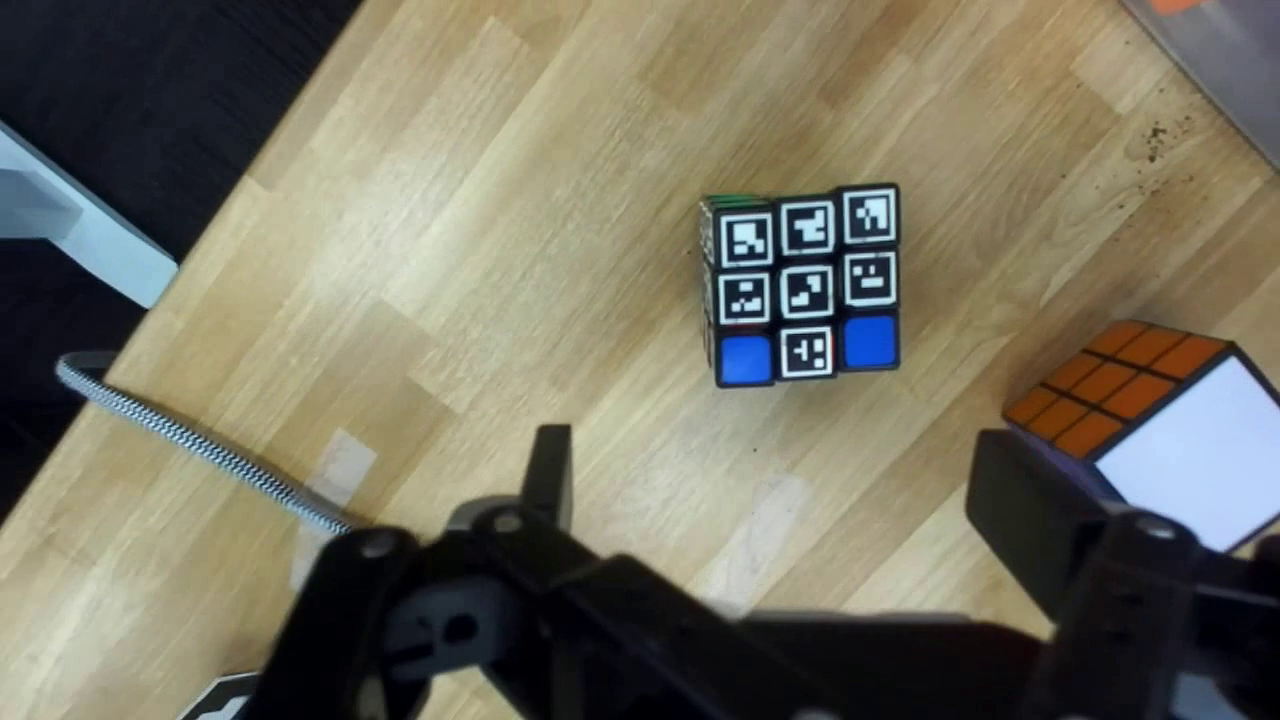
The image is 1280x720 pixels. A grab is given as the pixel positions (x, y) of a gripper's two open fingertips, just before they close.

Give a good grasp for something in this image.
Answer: [[672, 290], [907, 273]]

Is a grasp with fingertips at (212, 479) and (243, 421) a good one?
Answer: Yes

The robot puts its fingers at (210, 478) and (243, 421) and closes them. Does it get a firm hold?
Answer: Yes

